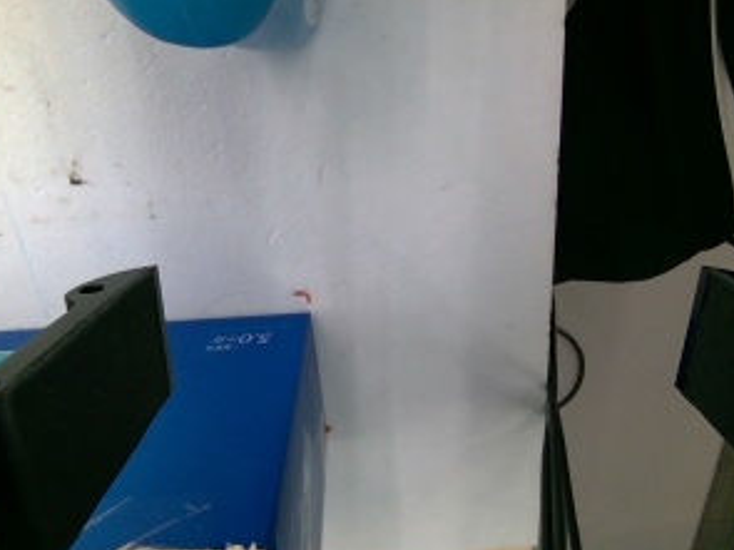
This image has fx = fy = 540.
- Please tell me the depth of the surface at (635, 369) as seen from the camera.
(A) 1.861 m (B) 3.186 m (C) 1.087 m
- (C)
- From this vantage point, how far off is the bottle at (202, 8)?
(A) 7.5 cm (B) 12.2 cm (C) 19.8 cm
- (B)
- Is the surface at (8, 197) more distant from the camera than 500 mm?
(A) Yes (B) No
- (B)
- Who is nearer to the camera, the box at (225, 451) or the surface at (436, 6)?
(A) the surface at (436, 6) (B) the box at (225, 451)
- (B)
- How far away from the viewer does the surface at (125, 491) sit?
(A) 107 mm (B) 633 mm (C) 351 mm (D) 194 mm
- (D)
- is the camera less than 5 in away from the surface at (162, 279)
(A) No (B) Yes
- (A)
